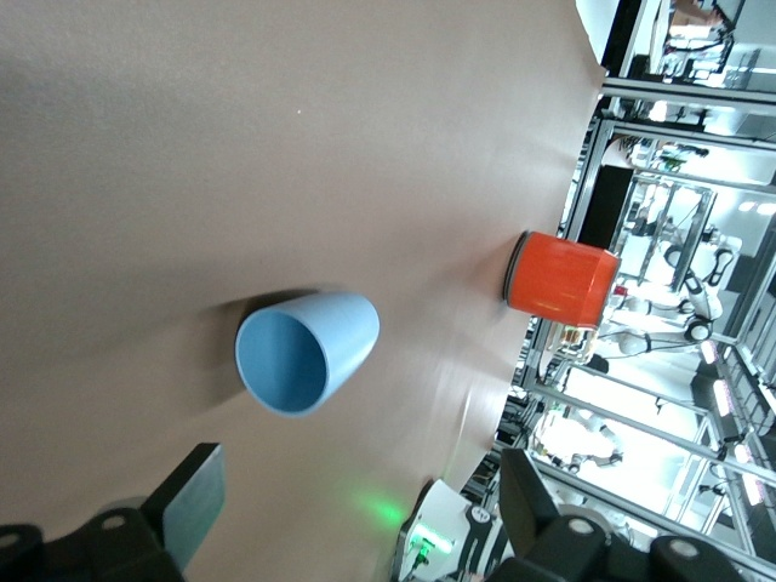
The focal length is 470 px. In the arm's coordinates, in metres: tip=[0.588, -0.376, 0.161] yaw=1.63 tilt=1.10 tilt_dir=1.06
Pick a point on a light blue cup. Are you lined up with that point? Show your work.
Light blue cup: pixel (300, 346)
Where the gripper would land if lowered vertically: (87, 327)
Gap right in the picture ≈ 0.128 m
Gap up in the picture ≈ -0.098 m
Picture right, in the arm's axes = (cos(yaw), sin(yaw)) = (cos(1.63), sin(1.63)) = (-0.059, 0.998)
Picture up, in the arm's axes = (-sin(yaw), cos(yaw)) = (-0.998, -0.059)
Move = gap right * picture right + gap up * picture up = 0.128 * (-0.059, 0.998) + (-0.098) * (-0.998, -0.059) = (0.090, 0.134) m
Target = tip + move = (0.588, -0.376) + (0.090, 0.134) = (0.678, -0.242) m
Length of the move = sqrt(0.090^2 + 0.134^2) = 0.161 m
Lined up (within 0.02 m)? 0.161 >= 0.02, so no
